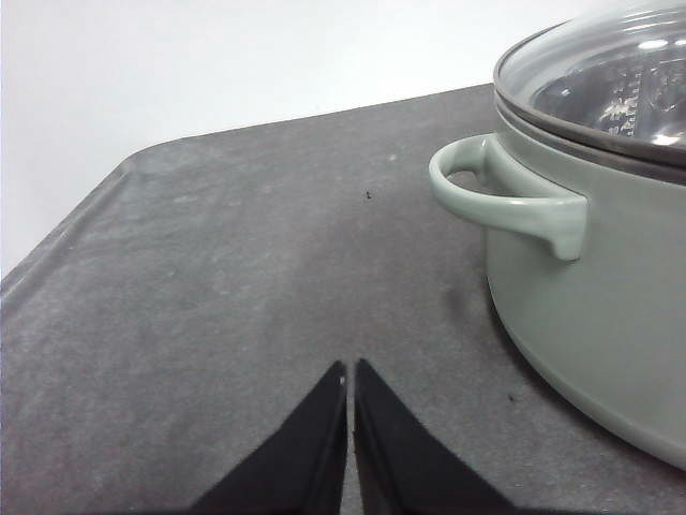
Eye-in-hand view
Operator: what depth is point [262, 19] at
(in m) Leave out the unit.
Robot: 0.663
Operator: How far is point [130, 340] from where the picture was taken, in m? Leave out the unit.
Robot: 0.354
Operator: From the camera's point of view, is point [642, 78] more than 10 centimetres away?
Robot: yes
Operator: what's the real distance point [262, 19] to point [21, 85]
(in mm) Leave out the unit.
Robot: 363
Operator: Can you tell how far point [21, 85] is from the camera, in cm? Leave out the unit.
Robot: 70.0
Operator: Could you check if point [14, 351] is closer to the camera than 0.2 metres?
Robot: no
